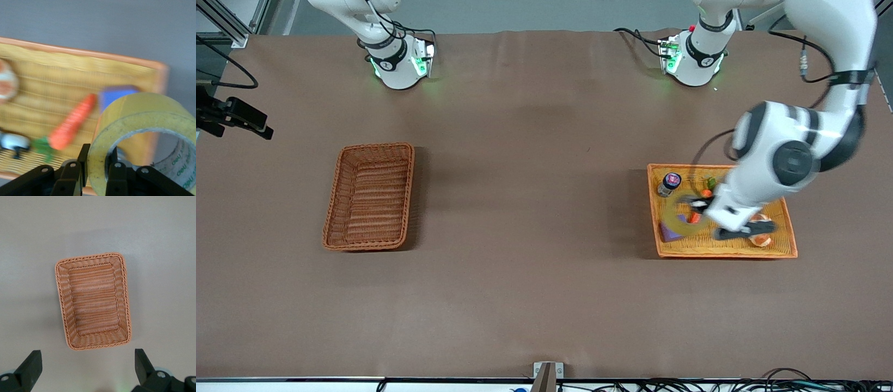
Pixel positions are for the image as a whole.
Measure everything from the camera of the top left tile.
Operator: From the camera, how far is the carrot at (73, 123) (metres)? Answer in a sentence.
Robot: The z-distance from the camera to the carrot at (73, 123) is 0.327 m.
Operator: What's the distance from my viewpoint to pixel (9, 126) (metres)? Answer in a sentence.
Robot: The camera is separated from pixel (9, 126) by 0.383 m.
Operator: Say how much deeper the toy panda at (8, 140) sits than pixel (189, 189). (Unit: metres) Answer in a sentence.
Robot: Seen from the camera, the toy panda at (8, 140) lies further off than pixel (189, 189) by about 0.229 m.
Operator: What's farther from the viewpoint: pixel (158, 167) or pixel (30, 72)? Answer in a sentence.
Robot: Given pixel (158, 167) and pixel (30, 72), the farther one from the lens is pixel (30, 72).
